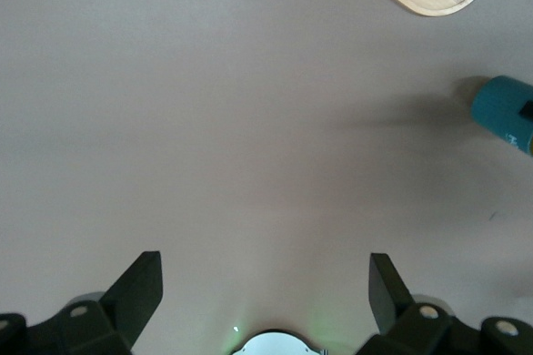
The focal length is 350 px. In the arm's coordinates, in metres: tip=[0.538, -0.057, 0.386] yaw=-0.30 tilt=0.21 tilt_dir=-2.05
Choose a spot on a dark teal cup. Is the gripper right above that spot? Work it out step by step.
Dark teal cup: pixel (497, 104)
Where the gripper would land: (290, 105)
Error right in the image ~ 0.285 m
Error up in the image ~ 0.009 m
Image right, in the arm's axes = (cos(yaw), sin(yaw)) = (cos(-0.30), sin(-0.30)) = (0.955, -0.296)
Image up, in the arm's axes = (-sin(yaw), cos(yaw)) = (0.296, 0.955)
Move = error right * image right + error up * image up = 0.285 * (0.955, -0.296) + 0.009 * (0.296, 0.955) = (0.275, -0.076) m
Target = tip + move = (0.538, -0.057) + (0.275, -0.076) = (0.813, -0.133) m
Distance to move = sqrt(0.275**2 + (-0.076)**2) = 0.285 m
Lined up (within 0.02 m)? 0.285 >= 0.02, so no
